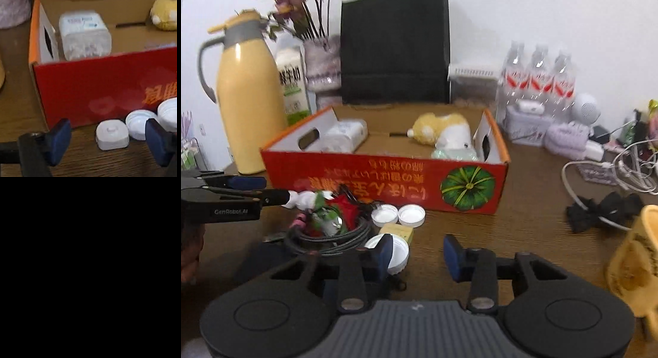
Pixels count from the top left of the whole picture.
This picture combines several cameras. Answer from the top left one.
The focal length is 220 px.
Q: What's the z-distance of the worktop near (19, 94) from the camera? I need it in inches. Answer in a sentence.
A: Relative to the camera, the worktop near (19, 94) sits at a depth of 9.5 inches.
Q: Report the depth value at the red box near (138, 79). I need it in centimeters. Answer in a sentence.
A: Along the camera's viewing axis, the red box near (138, 79) is 17.9 centimeters out.
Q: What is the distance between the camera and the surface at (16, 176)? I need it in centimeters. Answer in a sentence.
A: Along the camera's viewing axis, the surface at (16, 176) is 15.4 centimeters out.
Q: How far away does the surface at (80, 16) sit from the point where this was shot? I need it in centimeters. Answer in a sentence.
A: The distance from the camera to the surface at (80, 16) is 30.4 centimeters.
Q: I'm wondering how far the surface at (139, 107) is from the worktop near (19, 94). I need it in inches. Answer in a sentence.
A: The direct distance between the worktop near (19, 94) and the surface at (139, 107) works out to 5.2 inches.
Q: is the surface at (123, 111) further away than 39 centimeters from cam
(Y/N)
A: N
